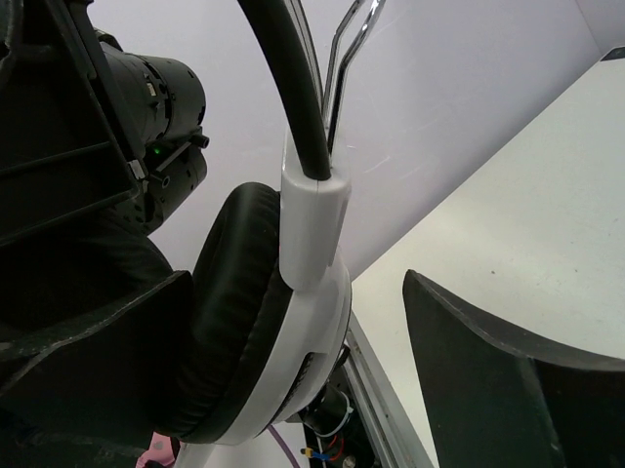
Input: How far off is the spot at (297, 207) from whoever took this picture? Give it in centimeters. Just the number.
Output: 10.4
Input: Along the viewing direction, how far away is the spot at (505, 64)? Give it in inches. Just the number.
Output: 28.5
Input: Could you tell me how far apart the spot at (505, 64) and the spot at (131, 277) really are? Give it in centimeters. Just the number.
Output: 80.2
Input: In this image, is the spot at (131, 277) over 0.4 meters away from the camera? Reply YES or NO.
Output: NO
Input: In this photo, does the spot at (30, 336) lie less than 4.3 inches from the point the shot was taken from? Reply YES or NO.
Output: YES
